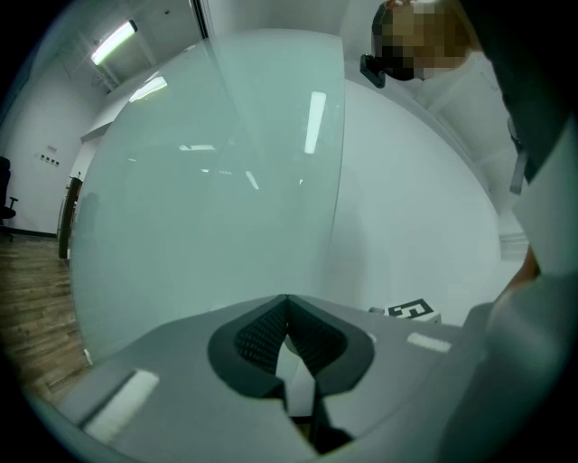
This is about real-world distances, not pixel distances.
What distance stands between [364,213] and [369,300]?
0.272 m

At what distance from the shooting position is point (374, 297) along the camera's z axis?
14.23 inches

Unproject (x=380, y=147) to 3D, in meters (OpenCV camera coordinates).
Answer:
(0.376, -0.336, 0.449)

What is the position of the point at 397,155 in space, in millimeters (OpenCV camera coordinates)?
(467, -320, 450)

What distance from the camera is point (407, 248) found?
15.20 inches

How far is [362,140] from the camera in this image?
0.446 m

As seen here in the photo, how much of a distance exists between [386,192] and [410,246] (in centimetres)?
21.2

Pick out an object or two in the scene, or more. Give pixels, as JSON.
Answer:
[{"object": "pane", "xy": [226, 199]}]

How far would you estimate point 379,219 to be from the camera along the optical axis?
0.394m

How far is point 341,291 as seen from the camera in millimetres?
361

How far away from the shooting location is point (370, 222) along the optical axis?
0.391 metres

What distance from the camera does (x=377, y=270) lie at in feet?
1.221

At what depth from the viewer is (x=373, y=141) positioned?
452 millimetres

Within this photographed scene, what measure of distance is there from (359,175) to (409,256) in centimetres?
33.2

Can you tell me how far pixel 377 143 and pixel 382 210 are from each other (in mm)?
305
